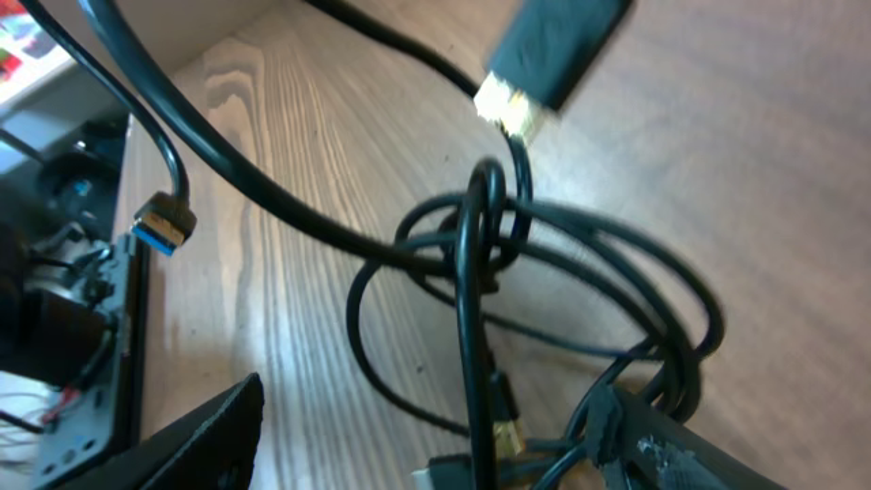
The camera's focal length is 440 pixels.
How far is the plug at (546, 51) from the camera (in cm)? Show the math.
Real span ≈ 1.4 cm
Edges: (509, 27), (582, 75)
Apparent span = √((582 − 509)² + (75 − 27)²) = 87 px
Distance from the camera = focal length × real span ÷ apparent span = 440 × 1.4 ÷ 87 = 7.1 cm
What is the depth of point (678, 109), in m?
0.30
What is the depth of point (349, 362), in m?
0.29
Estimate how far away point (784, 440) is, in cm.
19.0
